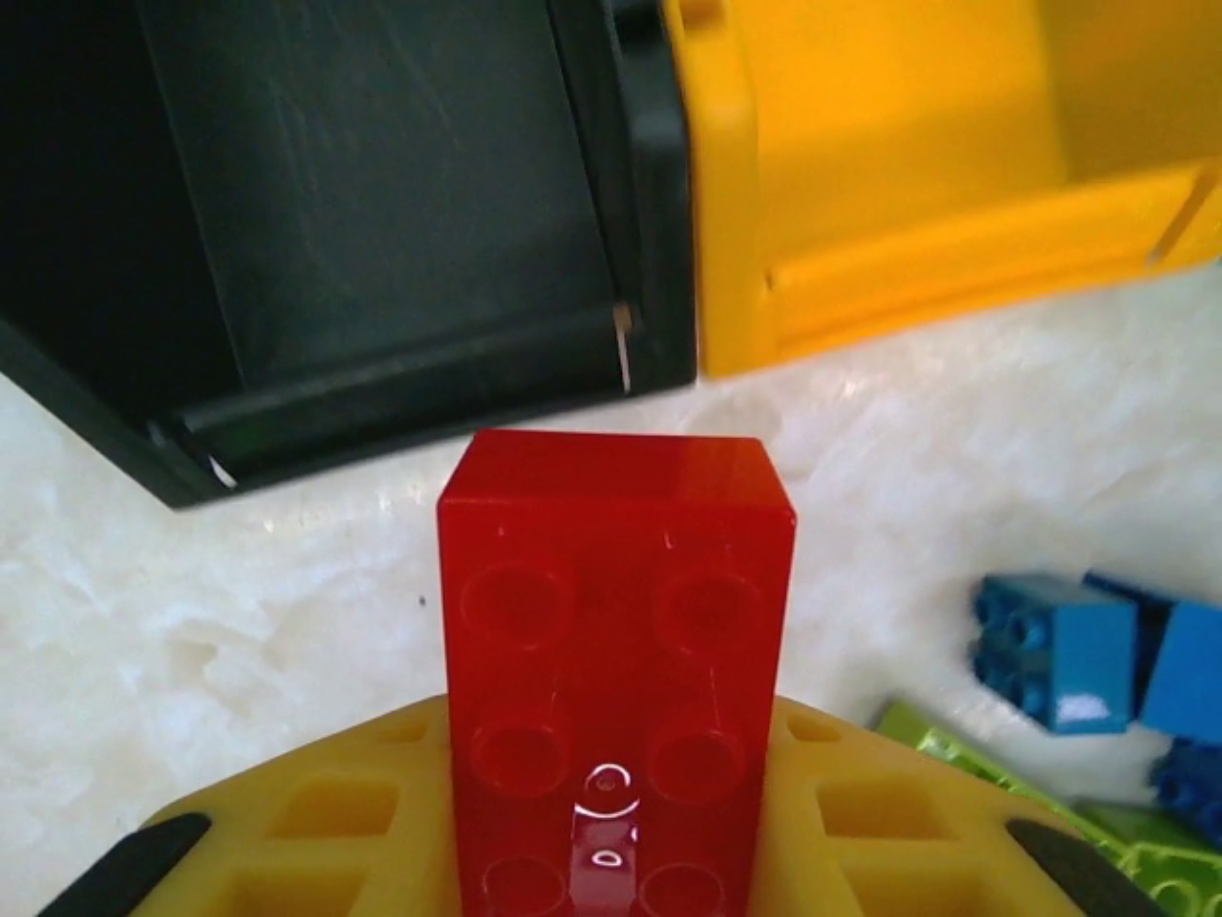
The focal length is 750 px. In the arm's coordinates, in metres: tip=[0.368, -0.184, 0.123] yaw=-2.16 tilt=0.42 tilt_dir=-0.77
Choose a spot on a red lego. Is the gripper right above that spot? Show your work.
Red lego: pixel (615, 650)
Going straight down, the gripper lands at: (605, 739)
Error right in the image ≈ -0.001 m
Error up in the image ≈ 0.017 m
Image right, in the arm's axes = (cos(yaw), sin(yaw)) = (cos(-2.16), sin(-2.16)) = (-0.556, -0.831)
Image up, in the arm's axes = (-sin(yaw), cos(yaw)) = (0.831, -0.556)
Move = error right * image right + error up * image up = -0.001 * (-0.556, -0.831) + 0.017 * (0.831, -0.556) = (0.015, -0.009) m
Goal = tip + move = (0.368, -0.184) + (0.015, -0.009) = (0.383, -0.193) m
Distance to move = sqrt(0.015^2 + (-0.009)^2) = 0.017 m
Lined up (within 0.02 m)? 0.017 < 0.02, so yes
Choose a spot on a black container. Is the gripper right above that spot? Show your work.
Black container: pixel (380, 232)
Going straight down, the gripper lands at: (605, 739)
Error right in the image ≈ -0.049 m
Error up in the image ≈ 0.088 m
Image right, in the arm's axes = (cos(yaw), sin(yaw)) = (cos(-2.16), sin(-2.16)) = (-0.556, -0.831)
Image up, in the arm's axes = (-sin(yaw), cos(yaw)) = (0.831, -0.556)
Move = error right * image right + error up * image up = -0.049 * (-0.556, -0.831) + 0.088 * (0.831, -0.556) = (0.100, -0.008) m
Goal = tip + move = (0.368, -0.184) + (0.100, -0.008) = (0.468, -0.192) m
Distance to move = sqrt(0.100^2 + (-0.008)^2) = 0.100 m
Lined up (within 0.02 m)? 0.100 >= 0.02, so no
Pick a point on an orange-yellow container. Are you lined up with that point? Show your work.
Orange-yellow container: pixel (900, 172)
Going straight down, the gripper lands at: (605, 739)
Error right in the image ≈ 0.082 m
Error up in the image ≈ 0.105 m
Image right, in the arm's axes = (cos(yaw), sin(yaw)) = (cos(-2.16), sin(-2.16)) = (-0.556, -0.831)
Image up, in the arm's axes = (-sin(yaw), cos(yaw)) = (0.831, -0.556)
Move = error right * image right + error up * image up = 0.082 * (-0.556, -0.831) + 0.105 * (0.831, -0.556) = (0.042, -0.127) m
Goal = tip + move = (0.368, -0.184) + (0.042, -0.127) = (0.410, -0.311) m
Distance to move = sqrt(0.042^2 + (-0.127)^2) = 0.134 m
Lined up (within 0.02 m)? 0.134 >= 0.02, so no
